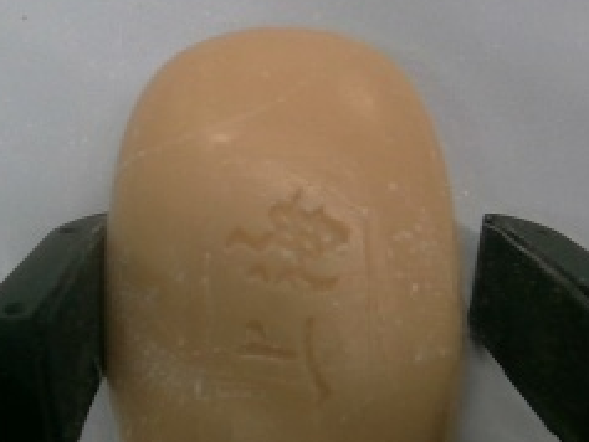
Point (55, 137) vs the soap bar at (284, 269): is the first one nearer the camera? no
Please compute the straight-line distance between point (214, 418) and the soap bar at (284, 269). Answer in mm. 24 mm
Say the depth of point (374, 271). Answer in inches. 3.0 in
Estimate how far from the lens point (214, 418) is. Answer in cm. 7.6 cm
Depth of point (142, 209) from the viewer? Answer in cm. 7.9 cm
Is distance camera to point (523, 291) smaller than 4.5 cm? no
